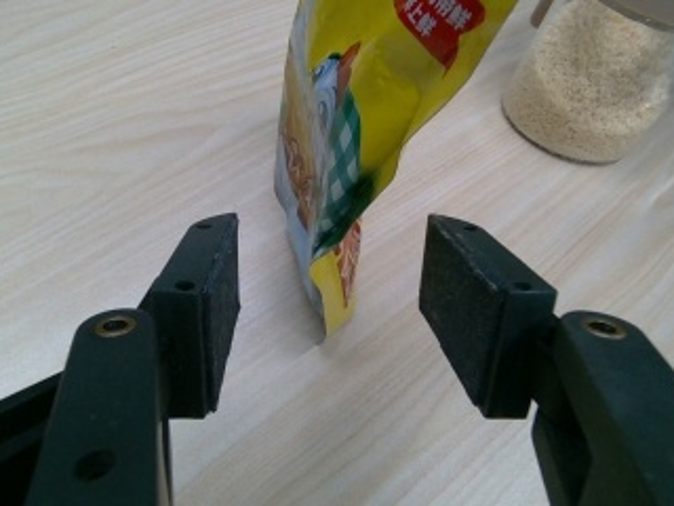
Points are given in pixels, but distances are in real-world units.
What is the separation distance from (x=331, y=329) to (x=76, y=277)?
9.9 cm

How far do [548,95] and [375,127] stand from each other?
0.19 metres

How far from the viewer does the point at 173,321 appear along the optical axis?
3.00 inches

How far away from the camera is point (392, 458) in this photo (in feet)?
0.50

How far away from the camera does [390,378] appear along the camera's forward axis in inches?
6.65

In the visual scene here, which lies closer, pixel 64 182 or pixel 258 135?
pixel 64 182

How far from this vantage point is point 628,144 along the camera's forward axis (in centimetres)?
25.4

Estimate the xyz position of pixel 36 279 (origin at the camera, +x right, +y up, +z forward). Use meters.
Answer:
(-0.114, -0.010, 0.164)

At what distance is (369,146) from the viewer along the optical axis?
101 millimetres

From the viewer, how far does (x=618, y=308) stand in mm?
208

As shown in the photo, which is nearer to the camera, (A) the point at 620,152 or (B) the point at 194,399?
(B) the point at 194,399

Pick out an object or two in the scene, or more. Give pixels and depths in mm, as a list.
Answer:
- jar (605, 79): 229 mm

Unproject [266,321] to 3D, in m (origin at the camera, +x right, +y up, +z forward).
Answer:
(-0.027, -0.026, 0.172)

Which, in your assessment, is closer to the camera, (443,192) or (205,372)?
(205,372)

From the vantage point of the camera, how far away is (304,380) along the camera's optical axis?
0.16 m

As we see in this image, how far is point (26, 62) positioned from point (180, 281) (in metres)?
0.24

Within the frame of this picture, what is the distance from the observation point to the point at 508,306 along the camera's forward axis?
8.1 centimetres

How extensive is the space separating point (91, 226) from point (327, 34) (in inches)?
4.99
